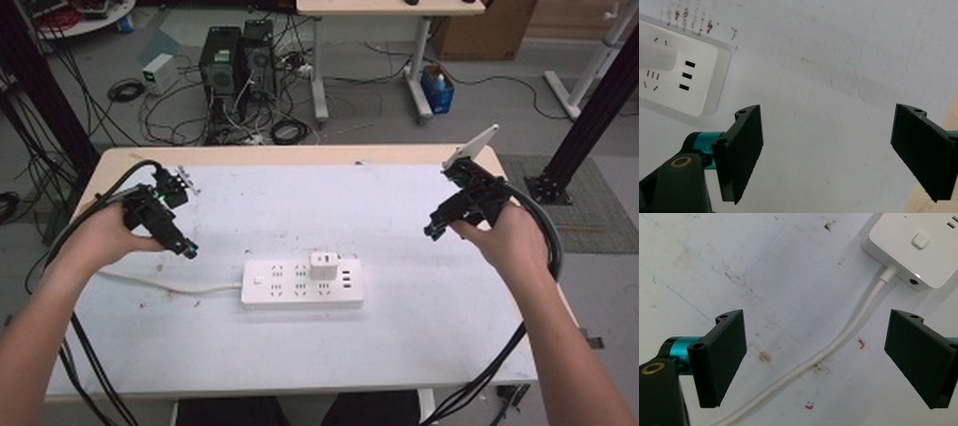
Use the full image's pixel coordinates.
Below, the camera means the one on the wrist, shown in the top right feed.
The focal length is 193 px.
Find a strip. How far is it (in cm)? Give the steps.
Location: (704, 83)
Opposite edges: (653, 101), (677, 33)
Size in the image = sqrt((677 - 653)^2 + (101 - 33)^2) = 72 px
True size ≈ 8.5 cm
Depth = focal length * true size / size in the image = 193 * 8.5 / 72 = 22.8 cm
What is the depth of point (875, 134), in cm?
23.9
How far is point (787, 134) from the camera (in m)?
0.248
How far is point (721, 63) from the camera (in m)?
0.230
